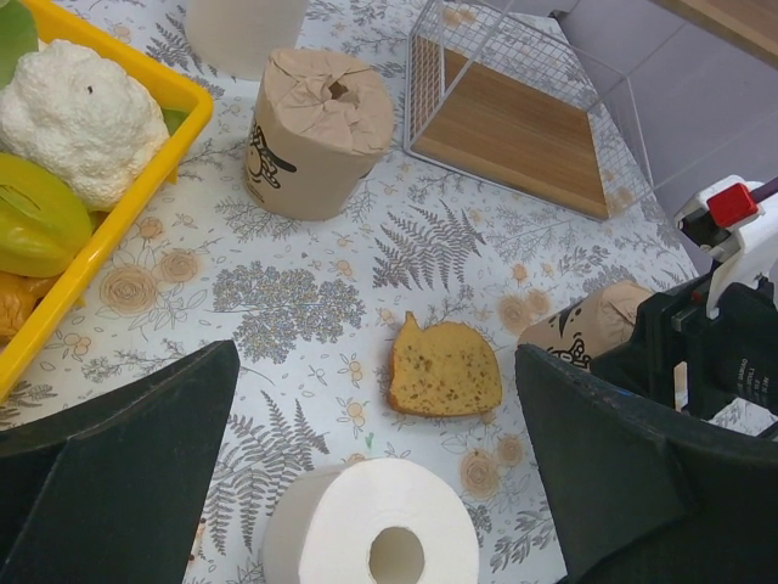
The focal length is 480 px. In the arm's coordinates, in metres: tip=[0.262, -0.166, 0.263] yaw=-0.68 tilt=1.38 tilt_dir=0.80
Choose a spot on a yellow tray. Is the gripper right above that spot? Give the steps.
Yellow tray: at (172, 88)
Where the gripper would land: (235, 460)
Error right in the picture ≈ -0.100 m
Error up in the picture ≈ 0.264 m
Picture right, in the arm's axes = (cos(yaw), sin(yaw)) = (cos(-0.68), sin(-0.68)) = (0.778, -0.629)
Picture up, in the arm's axes = (-sin(yaw), cos(yaw)) = (0.629, 0.778)
Move = error right · picture right + error up · picture up = -0.100 · (0.778, -0.629) + 0.264 · (0.629, 0.778) = (0.088, 0.268) m
Goal = tip + move = (0.262, -0.166) + (0.088, 0.268) = (0.350, 0.102) m
Length of the move = √(0.088² + 0.268²) = 0.282 m
Lined up (within 0.02 m)? 0.282 ≥ 0.02, so no
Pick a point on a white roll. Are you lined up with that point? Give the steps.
White roll: at (371, 522)
Where the gripper would land: (235, 460)
Error right in the picture ≈ 0.062 m
Error up in the picture ≈ -0.042 m
Picture right, in the arm's axes = (cos(yaw), sin(yaw)) = (cos(-0.68), sin(-0.68)) = (0.778, -0.629)
Picture up, in the arm's axes = (-sin(yaw), cos(yaw)) = (0.629, 0.778)
Move = error right · picture right + error up · picture up = 0.062 · (0.778, -0.629) + (-0.042) · (0.629, 0.778) = (0.022, -0.072) m
Goal = tip + move = (0.262, -0.166) + (0.022, -0.072) = (0.284, -0.238) m
Length of the move = √(0.022² + (-0.072)²) = 0.075 m
Lined up (within 0.02 m)? 0.075 ≥ 0.02, so no
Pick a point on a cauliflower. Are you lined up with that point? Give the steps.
Cauliflower: at (77, 116)
Where the gripper would land: (235, 460)
Error right in the picture ≈ -0.144 m
Error up in the picture ≈ 0.187 m
Picture right, in the arm's axes = (cos(yaw), sin(yaw)) = (cos(-0.68), sin(-0.68)) = (0.778, -0.629)
Picture up, in the arm's axes = (-sin(yaw), cos(yaw)) = (0.629, 0.778)
Move = error right · picture right + error up · picture up = -0.144 · (0.778, -0.629) + 0.187 · (0.629, 0.778) = (0.006, 0.236) m
Goal = tip + move = (0.262, -0.166) + (0.006, 0.236) = (0.268, 0.070) m
Length of the move = √(0.006² + 0.236²) = 0.236 m
Lined up (within 0.02 m)? 0.236 ≥ 0.02, so no
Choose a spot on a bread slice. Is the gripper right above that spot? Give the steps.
Bread slice: at (444, 364)
Where the gripper would land: (235, 460)
Error right in the picture ≈ 0.161 m
Error up in the picture ≈ 0.088 m
Picture right, in the arm's axes = (cos(yaw), sin(yaw)) = (cos(-0.68), sin(-0.68)) = (0.778, -0.629)
Picture up, in the arm's axes = (-sin(yaw), cos(yaw)) = (0.629, 0.778)
Move = error right · picture right + error up · picture up = 0.161 · (0.778, -0.629) + 0.088 · (0.629, 0.778) = (0.181, -0.033) m
Goal = tip + move = (0.262, -0.166) + (0.181, -0.033) = (0.443, -0.199) m
Length of the move = √(0.181² + (-0.033)²) = 0.184 m
Lined up (within 0.02 m)? 0.184 ≥ 0.02, so no
